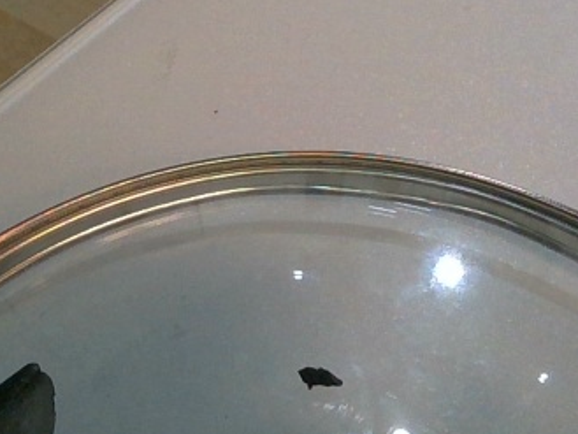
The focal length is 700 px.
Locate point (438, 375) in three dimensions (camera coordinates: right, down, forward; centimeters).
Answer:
(3.6, 3.8, 16.9)

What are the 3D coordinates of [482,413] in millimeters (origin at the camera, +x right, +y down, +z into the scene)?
(45, 46, 162)

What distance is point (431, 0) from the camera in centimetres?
24.6

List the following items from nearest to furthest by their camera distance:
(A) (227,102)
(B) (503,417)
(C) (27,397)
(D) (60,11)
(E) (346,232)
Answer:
(C) (27,397)
(B) (503,417)
(E) (346,232)
(A) (227,102)
(D) (60,11)

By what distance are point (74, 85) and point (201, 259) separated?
7.7 centimetres

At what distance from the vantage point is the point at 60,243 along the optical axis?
0.181 metres

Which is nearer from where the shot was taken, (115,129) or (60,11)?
(115,129)

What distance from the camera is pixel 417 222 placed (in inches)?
7.25

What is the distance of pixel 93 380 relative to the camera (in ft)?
0.553

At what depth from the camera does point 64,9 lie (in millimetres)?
1483

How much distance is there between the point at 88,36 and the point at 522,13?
146 mm

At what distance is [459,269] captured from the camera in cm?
17.8

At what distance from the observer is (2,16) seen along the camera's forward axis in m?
1.464

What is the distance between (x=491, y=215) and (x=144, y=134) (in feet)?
0.328

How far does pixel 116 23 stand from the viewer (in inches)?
9.36

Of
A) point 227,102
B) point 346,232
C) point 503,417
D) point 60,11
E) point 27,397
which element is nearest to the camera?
point 27,397

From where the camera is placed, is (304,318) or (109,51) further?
(109,51)

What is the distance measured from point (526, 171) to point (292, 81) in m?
0.075

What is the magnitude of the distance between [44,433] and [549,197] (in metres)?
0.147

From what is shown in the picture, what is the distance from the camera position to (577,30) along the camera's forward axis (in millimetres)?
237

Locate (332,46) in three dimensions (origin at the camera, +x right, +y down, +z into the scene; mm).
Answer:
(14, -55, 232)

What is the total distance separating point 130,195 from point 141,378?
0.158 feet

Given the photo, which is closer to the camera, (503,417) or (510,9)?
(503,417)
